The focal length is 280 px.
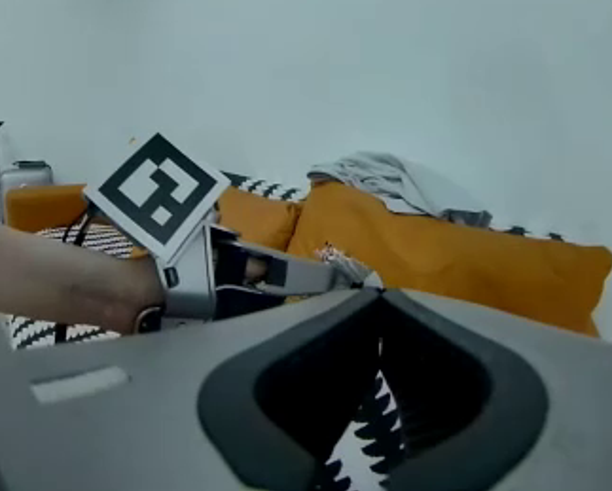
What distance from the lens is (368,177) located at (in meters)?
0.51

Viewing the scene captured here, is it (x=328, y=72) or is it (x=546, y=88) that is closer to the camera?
(x=546, y=88)

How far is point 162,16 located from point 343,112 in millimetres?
1210

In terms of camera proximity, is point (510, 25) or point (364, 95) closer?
point (510, 25)

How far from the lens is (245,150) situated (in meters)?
0.82

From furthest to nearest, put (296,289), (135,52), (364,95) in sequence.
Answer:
(135,52)
(364,95)
(296,289)

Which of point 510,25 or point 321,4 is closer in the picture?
point 510,25

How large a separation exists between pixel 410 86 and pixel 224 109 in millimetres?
615

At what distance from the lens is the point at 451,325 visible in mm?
80

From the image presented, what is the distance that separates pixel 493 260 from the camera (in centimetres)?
30.3

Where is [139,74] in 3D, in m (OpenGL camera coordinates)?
(-0.914, 0.787, -1.279)

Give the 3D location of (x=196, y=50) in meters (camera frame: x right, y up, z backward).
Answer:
(-0.452, 0.675, -0.912)

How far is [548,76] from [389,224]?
1.199 ft

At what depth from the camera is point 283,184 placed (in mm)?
747

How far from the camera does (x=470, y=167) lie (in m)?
0.43

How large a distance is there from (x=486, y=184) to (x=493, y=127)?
10.4 centimetres

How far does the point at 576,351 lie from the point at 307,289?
0.619 feet

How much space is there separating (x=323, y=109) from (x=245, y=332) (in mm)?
620

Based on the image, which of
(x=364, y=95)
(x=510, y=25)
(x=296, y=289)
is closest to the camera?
(x=296, y=289)

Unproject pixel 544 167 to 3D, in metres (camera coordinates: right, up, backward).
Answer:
(0.386, 0.105, -0.351)

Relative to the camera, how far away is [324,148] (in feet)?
2.08

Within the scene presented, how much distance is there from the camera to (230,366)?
0.07 metres

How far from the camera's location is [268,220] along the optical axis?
1.870 feet
